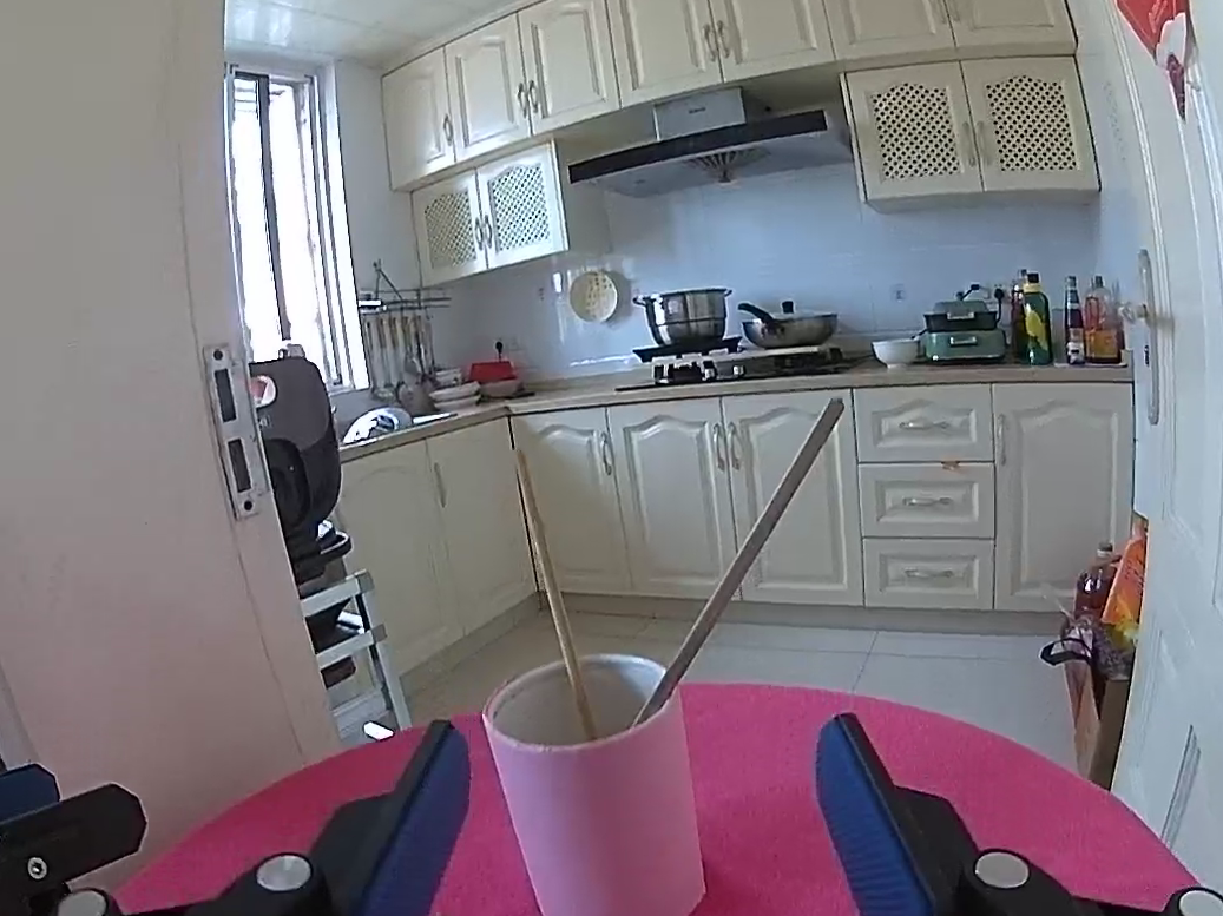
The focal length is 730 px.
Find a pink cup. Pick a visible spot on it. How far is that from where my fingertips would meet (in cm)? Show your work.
Where the fingertips would meet: pixel (649, 745), depth ≈ 12.9 cm
Pink cup: pixel (603, 816), depth ≈ 26.2 cm
Ahead = object depth − fingertip depth = 26.2 − 12.9 = 13.3 cm
Right of the fingertips ≈ -1.6 cm
Down from the fingertips ≈ 6.6 cm
Straight-line distance = √(ahead² + right² + down²) = √(13.3² + (-1.6)² + 6.6²) = 14.9 cm
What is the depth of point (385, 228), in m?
2.654
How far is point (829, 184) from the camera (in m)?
2.213
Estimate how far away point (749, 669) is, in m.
2.064
